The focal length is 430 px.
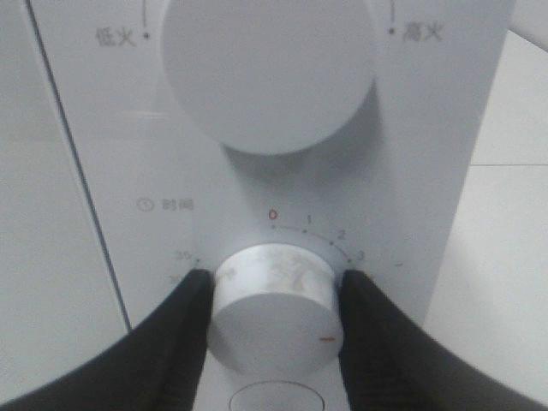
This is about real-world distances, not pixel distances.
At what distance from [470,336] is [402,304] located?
0.140 metres

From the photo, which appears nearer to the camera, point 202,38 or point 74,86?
point 202,38

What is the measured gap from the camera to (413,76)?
8.7 centimetres

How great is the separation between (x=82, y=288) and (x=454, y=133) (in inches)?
4.20

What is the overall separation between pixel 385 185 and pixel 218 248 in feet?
0.151

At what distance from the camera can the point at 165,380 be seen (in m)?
0.068

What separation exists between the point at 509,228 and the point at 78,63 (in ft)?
1.029

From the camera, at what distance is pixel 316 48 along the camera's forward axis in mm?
68

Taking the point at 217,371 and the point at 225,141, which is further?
the point at 217,371

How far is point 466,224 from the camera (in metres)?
0.318

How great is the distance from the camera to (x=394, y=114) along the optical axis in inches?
3.62

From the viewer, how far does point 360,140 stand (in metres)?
0.096

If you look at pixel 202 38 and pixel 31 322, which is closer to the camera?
pixel 202 38

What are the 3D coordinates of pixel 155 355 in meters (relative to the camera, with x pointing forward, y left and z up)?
(0.074, 0.020, -0.029)

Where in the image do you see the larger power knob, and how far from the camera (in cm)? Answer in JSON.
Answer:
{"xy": [268, 68], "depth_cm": 7.0}

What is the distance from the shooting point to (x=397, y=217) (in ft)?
0.353

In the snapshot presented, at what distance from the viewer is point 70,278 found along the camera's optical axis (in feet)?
0.399

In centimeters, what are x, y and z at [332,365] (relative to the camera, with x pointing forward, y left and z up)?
(14.2, -1.9, -5.8)
